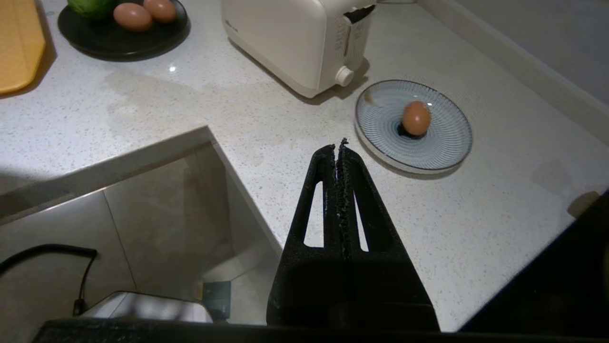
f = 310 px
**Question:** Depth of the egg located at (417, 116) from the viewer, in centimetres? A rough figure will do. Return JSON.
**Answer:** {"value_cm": 45}

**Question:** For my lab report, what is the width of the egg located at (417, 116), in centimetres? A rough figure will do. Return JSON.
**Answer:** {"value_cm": 4}

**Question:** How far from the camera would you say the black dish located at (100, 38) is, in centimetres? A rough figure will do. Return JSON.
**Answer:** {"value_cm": 51}

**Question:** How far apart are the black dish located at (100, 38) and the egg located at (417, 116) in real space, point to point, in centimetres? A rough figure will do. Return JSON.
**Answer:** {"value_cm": 53}

